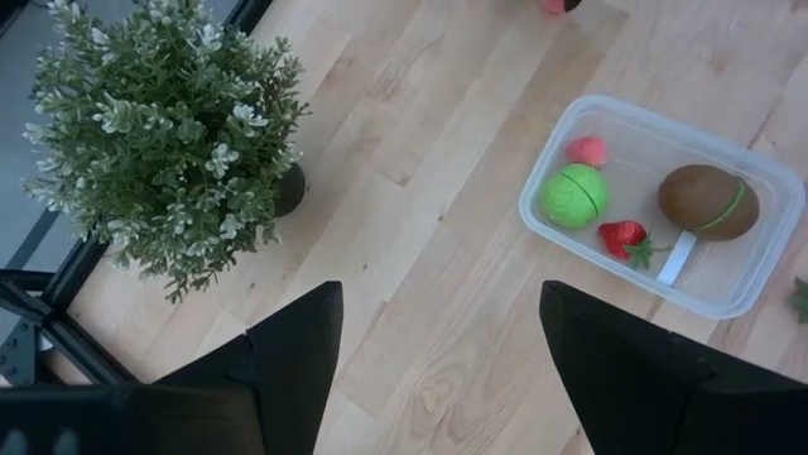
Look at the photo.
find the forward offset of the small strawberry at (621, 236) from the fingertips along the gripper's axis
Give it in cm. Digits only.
20.7
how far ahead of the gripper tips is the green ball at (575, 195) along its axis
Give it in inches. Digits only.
8.6
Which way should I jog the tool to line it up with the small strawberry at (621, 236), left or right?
right
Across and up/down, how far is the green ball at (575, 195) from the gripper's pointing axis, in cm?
12.3 to the right / 2.8 down
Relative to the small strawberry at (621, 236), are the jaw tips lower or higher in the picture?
lower
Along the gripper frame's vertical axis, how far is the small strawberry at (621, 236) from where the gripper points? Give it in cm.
5.9 down
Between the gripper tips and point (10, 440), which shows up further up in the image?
the gripper tips
